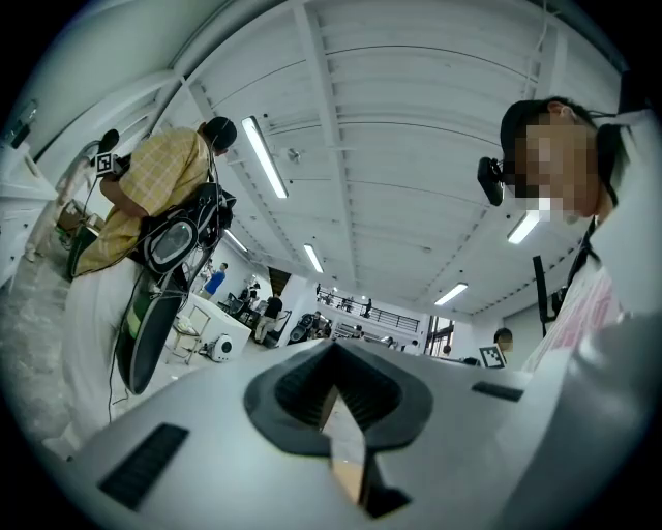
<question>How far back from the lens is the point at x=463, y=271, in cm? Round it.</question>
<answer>217 cm.</answer>
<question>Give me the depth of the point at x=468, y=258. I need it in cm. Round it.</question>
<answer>184 cm.</answer>
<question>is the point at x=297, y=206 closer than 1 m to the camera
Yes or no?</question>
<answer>No.</answer>
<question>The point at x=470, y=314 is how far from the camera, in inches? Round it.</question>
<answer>125 in.</answer>
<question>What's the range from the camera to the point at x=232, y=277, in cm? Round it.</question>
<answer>426 cm.</answer>
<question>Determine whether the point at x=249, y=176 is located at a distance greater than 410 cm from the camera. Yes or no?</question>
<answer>No.</answer>
